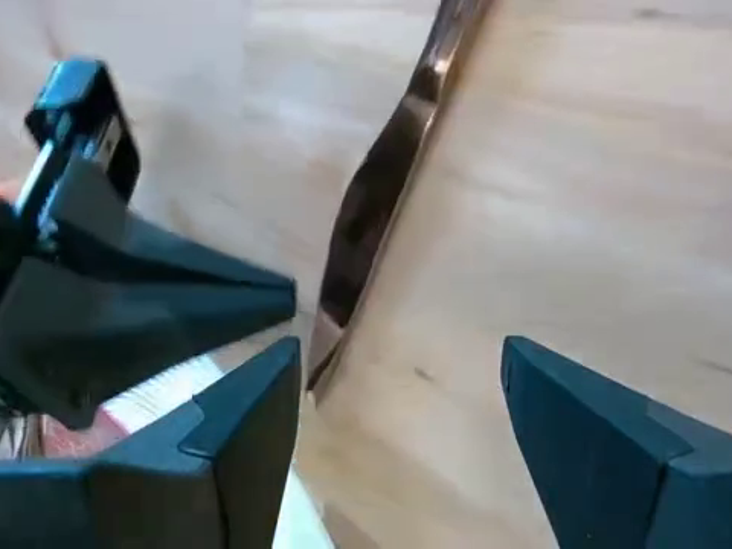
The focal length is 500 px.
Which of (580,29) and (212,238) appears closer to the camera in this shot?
(580,29)

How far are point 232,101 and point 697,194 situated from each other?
158mm

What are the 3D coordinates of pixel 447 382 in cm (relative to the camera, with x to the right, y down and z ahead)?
(2.5, 3.3, 15.0)

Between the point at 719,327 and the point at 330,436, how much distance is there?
13.2 cm

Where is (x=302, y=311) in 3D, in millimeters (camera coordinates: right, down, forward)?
(-24, 14, 187)

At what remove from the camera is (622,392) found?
7.8cm

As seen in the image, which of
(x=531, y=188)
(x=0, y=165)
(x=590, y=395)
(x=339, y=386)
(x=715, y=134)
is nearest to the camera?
(x=590, y=395)

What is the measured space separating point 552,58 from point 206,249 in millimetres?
118

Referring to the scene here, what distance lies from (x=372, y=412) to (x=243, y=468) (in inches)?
4.31

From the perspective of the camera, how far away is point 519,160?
0.13m

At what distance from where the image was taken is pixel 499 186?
5.12 inches

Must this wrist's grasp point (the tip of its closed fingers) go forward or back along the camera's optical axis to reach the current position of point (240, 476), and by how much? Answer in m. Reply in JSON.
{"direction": "back", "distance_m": 0.043}

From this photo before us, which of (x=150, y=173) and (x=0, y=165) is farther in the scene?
(x=0, y=165)

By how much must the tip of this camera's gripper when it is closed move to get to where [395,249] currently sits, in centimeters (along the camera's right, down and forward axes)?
(-0.1, -2.7, 4.6)

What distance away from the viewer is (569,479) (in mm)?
80

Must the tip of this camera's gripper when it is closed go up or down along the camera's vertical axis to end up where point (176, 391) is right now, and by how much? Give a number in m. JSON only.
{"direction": "down", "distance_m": 0.039}

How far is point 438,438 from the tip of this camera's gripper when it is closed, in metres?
0.06

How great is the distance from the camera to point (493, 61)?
0.12 meters

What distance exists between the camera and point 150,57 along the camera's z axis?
0.22m

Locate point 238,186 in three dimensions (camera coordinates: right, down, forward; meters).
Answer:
(-0.051, -0.035, 0.198)

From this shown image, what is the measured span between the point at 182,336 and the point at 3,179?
1.105 ft

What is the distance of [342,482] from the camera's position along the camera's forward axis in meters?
0.19

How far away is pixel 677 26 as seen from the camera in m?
0.10

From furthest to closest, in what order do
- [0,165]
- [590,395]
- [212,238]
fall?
1. [0,165]
2. [212,238]
3. [590,395]

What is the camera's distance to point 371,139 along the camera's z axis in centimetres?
15.4

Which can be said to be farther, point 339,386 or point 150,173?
point 150,173

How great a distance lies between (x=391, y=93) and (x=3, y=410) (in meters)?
0.14
